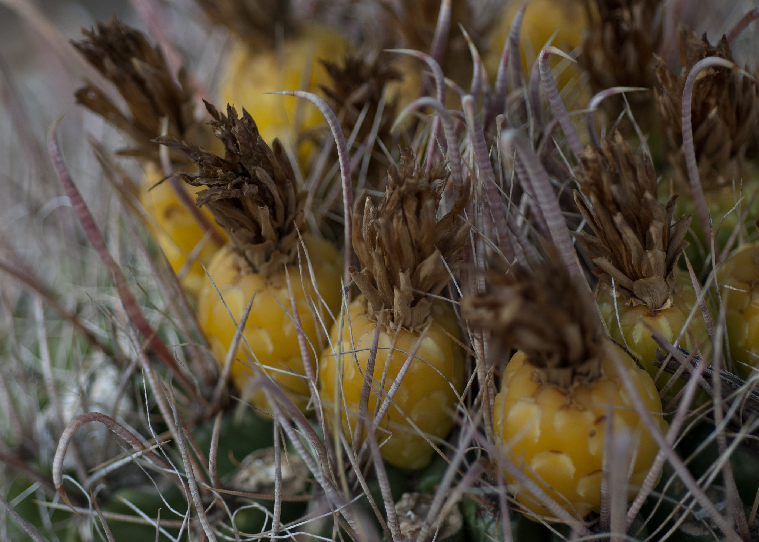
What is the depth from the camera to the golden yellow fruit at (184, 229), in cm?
34.5
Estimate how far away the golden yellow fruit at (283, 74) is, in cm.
37.5
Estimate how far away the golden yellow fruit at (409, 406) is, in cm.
29.6
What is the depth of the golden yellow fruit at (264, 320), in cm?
31.1
